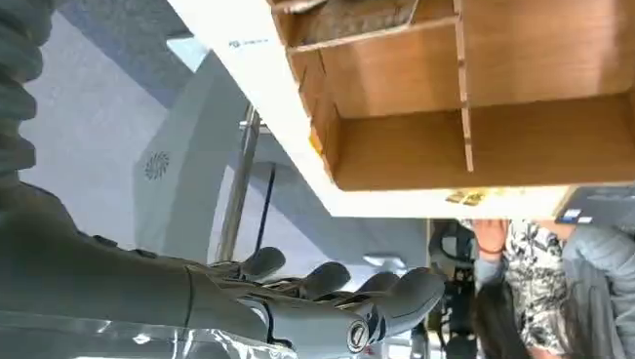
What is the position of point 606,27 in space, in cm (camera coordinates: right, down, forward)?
(16.5, -8.6, 24.0)

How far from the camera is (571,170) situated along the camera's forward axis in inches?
9.97

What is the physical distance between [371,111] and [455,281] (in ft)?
6.210

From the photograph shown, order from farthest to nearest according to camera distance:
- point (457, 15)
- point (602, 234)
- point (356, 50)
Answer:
point (602, 234)
point (356, 50)
point (457, 15)

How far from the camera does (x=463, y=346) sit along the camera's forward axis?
70.56 inches

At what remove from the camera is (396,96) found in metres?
0.306

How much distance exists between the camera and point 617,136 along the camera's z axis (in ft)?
0.831

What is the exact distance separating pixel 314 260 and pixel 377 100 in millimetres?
4172

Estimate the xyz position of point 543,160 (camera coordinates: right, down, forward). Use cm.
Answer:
(14.1, -1.2, 26.2)

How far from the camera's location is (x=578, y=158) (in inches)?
10.02

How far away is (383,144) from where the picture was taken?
0.309 meters

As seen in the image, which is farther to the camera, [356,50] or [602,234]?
[602,234]

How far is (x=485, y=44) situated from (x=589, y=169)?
0.098 meters

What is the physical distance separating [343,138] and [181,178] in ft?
3.232

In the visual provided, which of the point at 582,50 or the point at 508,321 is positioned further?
the point at 508,321

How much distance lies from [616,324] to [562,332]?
0.099m

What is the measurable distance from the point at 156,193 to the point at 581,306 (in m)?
1.098

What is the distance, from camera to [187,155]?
1247 millimetres

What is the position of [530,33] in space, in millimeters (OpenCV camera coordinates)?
(127, -87, 251)

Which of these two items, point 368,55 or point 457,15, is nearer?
point 457,15

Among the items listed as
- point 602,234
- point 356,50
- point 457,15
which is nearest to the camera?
point 457,15

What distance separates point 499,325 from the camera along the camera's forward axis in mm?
991

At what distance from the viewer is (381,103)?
1.026ft
